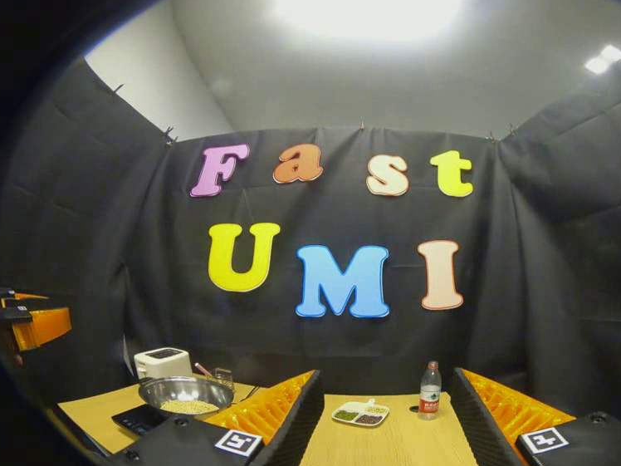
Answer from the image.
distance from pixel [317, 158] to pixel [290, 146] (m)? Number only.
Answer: 0.18
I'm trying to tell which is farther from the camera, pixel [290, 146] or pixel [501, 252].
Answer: pixel [290, 146]
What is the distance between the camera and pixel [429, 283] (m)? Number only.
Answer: 0.95
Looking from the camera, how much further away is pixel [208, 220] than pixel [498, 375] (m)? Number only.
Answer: 0.51
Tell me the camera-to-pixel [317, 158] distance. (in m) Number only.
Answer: 1.30
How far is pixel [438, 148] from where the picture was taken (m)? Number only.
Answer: 1.22
